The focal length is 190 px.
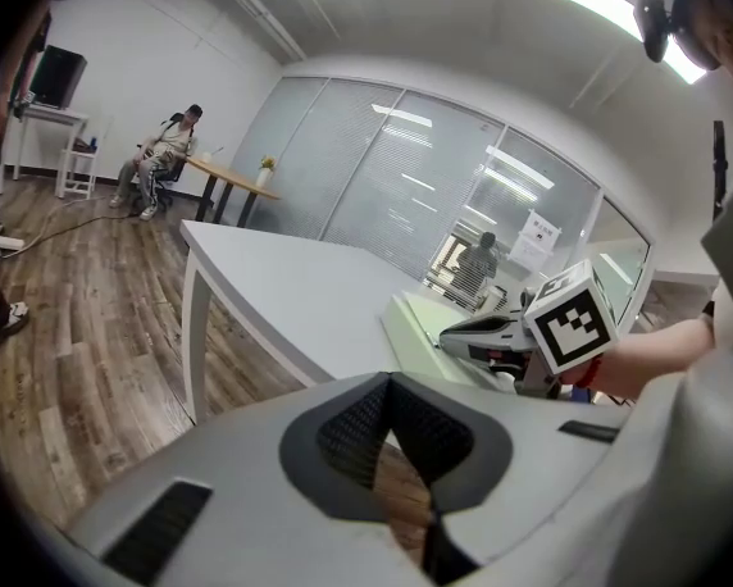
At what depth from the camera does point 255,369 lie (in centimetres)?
92.9

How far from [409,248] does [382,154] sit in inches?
37.62

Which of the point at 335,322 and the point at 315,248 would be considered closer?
the point at 335,322

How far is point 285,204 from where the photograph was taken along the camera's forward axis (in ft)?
6.548

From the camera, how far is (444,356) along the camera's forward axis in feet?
0.806

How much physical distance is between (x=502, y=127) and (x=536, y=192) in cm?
69.8

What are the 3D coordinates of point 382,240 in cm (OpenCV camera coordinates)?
(14.4, -48.3, 170.3)

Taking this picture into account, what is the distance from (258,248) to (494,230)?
168.6cm

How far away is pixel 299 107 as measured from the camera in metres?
1.773

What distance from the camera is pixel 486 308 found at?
874mm

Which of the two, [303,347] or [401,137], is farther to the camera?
[401,137]

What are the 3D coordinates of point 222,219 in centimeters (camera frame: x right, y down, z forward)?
(-207.1, -101.3, 230.5)

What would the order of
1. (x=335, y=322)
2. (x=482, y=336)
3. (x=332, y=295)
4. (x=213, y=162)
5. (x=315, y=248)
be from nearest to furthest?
(x=482, y=336), (x=335, y=322), (x=332, y=295), (x=315, y=248), (x=213, y=162)

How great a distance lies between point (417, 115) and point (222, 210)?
88.06 inches

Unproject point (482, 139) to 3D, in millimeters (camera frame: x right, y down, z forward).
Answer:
(1032, -1380, 1252)

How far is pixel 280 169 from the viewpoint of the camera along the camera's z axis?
1966 millimetres

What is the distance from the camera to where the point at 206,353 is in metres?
0.823

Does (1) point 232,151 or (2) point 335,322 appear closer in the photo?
(2) point 335,322

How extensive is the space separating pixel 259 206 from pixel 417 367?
8.612ft

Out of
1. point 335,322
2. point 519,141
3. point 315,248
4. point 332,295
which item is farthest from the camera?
point 519,141

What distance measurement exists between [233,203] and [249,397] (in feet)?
8.381

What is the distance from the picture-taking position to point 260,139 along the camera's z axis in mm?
2015

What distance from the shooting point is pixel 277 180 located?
199.4 centimetres
